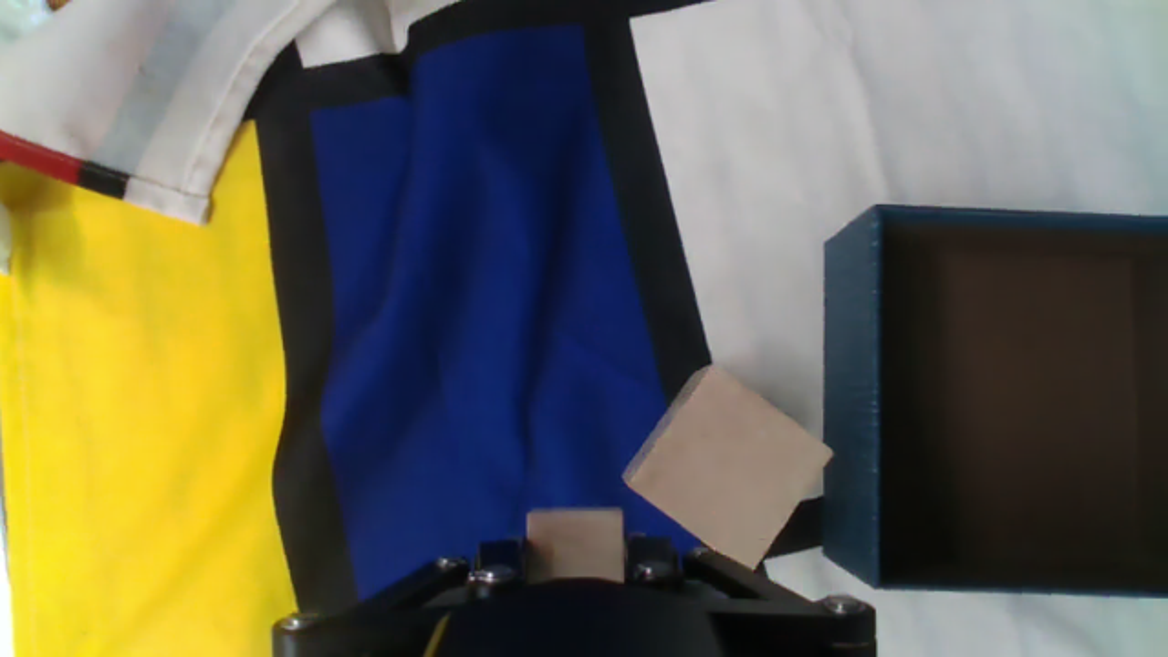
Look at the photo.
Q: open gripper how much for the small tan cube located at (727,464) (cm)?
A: 6.1
